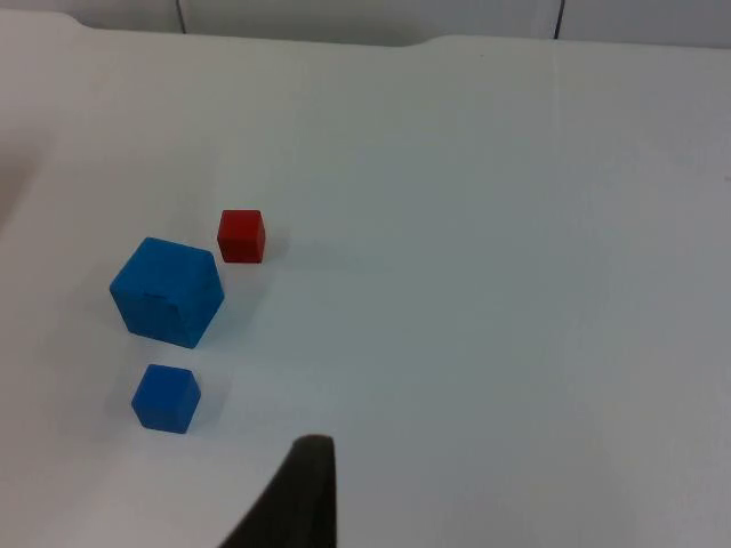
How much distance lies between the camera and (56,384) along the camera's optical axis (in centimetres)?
46.7

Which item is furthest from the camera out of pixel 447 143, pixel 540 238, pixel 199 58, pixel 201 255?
pixel 199 58

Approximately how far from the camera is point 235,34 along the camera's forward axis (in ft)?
2.57

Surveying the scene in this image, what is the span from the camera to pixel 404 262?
54.1cm

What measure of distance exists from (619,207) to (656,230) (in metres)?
0.04

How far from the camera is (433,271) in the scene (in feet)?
1.75

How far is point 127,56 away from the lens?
2.403 ft

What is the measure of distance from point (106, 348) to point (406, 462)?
222mm

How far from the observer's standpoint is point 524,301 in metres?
0.51

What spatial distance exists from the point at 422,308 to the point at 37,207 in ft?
1.08

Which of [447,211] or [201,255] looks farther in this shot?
[447,211]

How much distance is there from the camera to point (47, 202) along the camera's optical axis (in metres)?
0.58

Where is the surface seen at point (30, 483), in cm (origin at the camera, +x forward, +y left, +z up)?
(42.1, 20.0, -11.3)

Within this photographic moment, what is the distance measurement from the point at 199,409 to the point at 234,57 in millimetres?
425

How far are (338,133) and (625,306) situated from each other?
0.30 meters

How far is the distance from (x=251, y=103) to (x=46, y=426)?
36.8 cm

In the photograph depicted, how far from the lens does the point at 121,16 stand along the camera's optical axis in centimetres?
77.9

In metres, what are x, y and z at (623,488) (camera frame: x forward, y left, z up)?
(0.418, -0.154, -0.116)

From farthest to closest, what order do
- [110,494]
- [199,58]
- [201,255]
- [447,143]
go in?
[199,58] → [447,143] → [201,255] → [110,494]

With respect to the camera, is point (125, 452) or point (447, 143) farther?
point (447, 143)

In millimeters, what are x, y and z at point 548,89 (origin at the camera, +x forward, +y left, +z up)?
(695, -183, 203)

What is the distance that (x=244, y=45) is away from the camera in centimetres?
74.8

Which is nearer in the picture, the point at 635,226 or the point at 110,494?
the point at 110,494
